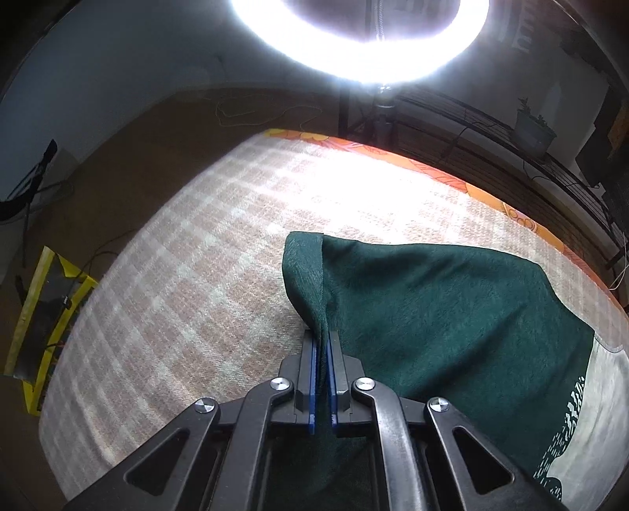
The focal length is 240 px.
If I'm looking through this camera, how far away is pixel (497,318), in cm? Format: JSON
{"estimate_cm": 14.5}
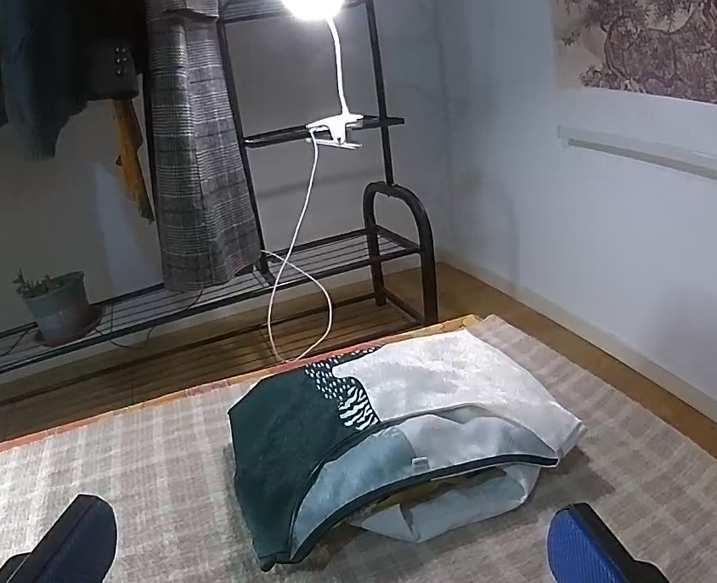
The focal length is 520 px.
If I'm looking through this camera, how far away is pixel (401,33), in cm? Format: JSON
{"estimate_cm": 140.9}
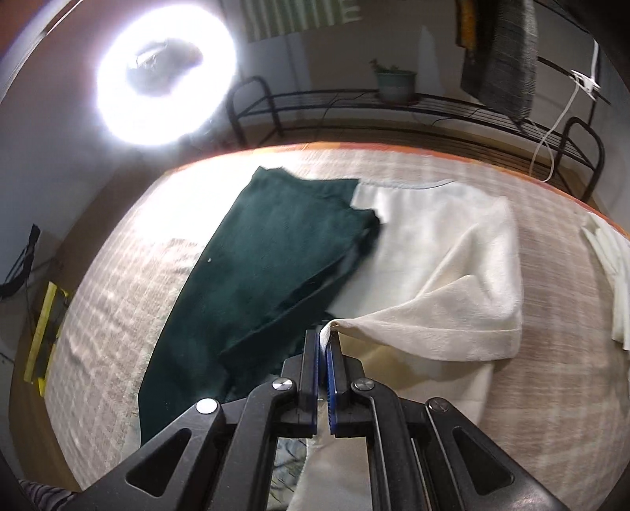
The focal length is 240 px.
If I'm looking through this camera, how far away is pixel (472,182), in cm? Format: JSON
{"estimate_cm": 23.8}
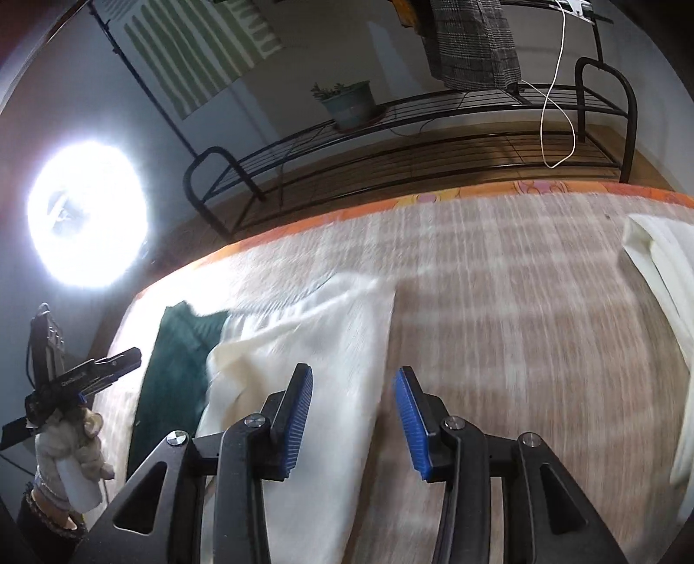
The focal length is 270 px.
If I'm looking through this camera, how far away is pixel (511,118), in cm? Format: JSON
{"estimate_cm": 74.0}
